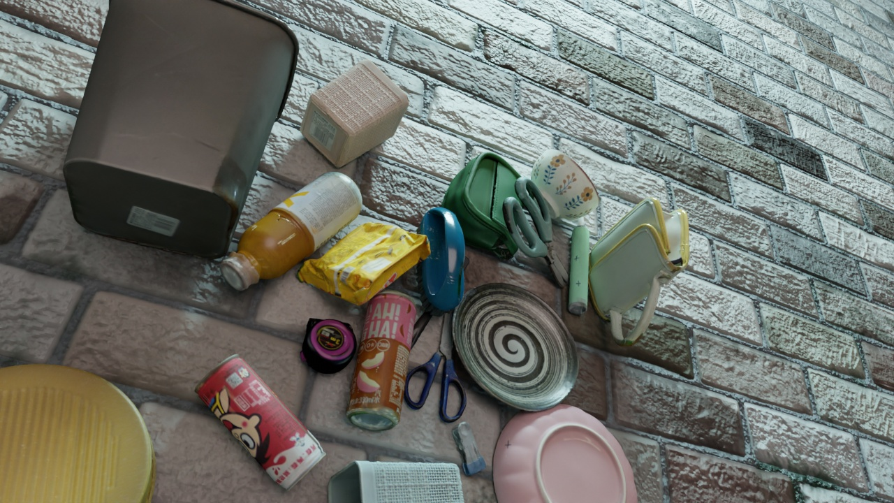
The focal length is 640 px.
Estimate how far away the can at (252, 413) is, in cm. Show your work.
Opposite edges: (213, 368), (307, 472)
Actual size across the line of sight ≈ 13.5 cm
Size in pixels = sqrt((307 - 213)^2 + (472 - 368)^2) = 140 px
Depth = focal length * actual size / size in pixels = 640 * 13.5 / 140 = 61.7 cm
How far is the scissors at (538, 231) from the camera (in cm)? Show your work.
Opposite edges: (514, 183), (565, 286)
Actual size across the line of sight ≈ 15.7 cm
Size in pixels = sqrt((565 - 514)^2 + (286 - 183)^2) = 115 px
Depth = focal length * actual size / size in pixels = 640 * 15.7 / 115 = 87.4 cm
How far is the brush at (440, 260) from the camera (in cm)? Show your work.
Opposite edges: (441, 207), (443, 312)
Actual size across the line of sight ≈ 13.0 cm
Size in pixels = sqrt((443 - 441)^2 + (312 - 207)^2) = 105 px
Depth = focal length * actual size / size in pixels = 640 * 13.0 / 105 = 79.2 cm
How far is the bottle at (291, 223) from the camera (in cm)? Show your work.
Opposite edges: (227, 282), (354, 182)
Actual size across the line of sight ≈ 18.6 cm
Size in pixels = sqrt((354 - 227)^2 + (282 - 182)^2) = 162 px
Depth = focal length * actual size / size in pixels = 640 * 18.6 / 162 = 73.5 cm
